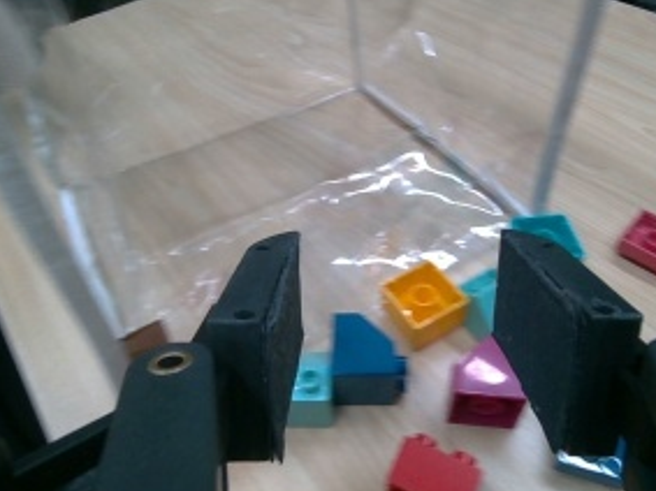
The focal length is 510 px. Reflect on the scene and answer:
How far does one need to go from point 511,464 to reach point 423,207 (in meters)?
0.161

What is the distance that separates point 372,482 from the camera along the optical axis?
215 mm

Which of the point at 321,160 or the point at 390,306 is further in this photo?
the point at 321,160

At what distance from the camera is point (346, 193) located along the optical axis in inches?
13.17

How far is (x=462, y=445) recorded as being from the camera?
22.1 cm

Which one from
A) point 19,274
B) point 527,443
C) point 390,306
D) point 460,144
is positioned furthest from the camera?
point 460,144

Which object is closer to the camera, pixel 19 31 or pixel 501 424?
pixel 19 31

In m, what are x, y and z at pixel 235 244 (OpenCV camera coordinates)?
(-0.056, -0.001, 0.312)

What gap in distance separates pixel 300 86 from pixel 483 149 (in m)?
0.158

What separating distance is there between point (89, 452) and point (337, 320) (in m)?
0.170

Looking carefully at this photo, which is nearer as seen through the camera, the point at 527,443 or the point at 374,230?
the point at 527,443

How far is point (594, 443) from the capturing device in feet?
0.243

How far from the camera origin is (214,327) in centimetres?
7.3

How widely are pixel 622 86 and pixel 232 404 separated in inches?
17.06

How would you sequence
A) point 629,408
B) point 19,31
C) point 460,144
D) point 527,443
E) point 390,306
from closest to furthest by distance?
1. point 629,408
2. point 19,31
3. point 527,443
4. point 390,306
5. point 460,144

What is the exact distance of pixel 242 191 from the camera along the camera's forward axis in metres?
0.344

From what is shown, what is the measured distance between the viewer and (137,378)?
0.066 metres

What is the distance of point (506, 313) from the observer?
0.313 feet

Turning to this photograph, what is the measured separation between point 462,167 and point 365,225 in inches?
3.37

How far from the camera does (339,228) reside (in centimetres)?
31.4

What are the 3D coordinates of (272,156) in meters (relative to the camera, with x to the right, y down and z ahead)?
(-0.040, -0.065, 0.367)

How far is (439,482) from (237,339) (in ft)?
0.469

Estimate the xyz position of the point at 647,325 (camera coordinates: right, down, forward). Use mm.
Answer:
(165, 41, 251)
